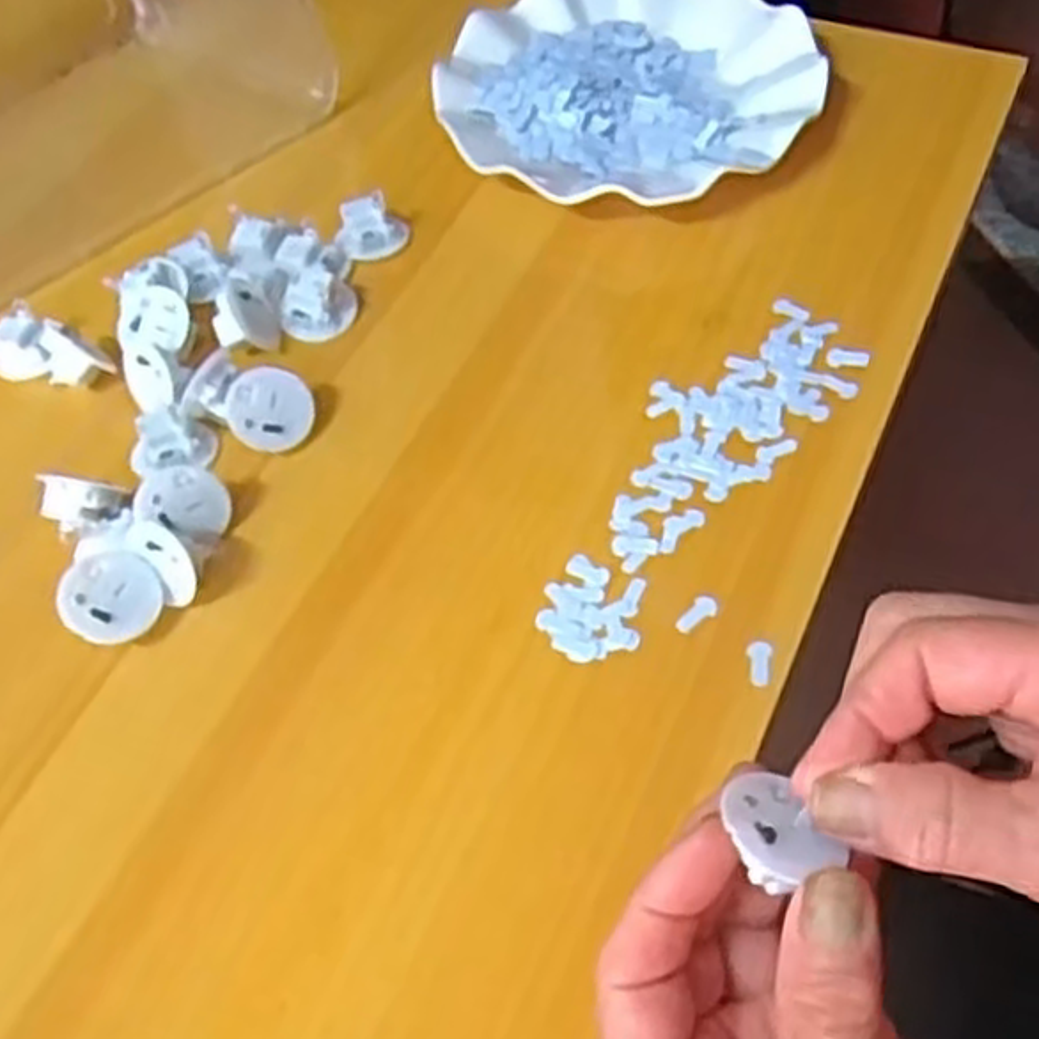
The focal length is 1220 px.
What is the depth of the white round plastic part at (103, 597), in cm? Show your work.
Edges: (55, 597), (166, 597)
Physical size ≈ 3.9 cm
Size in pixels = 166 − 55 = 111 px
Distance = focal length × physical size / size in pixels = 1220 × 3.9 / 111 = 42.9 cm
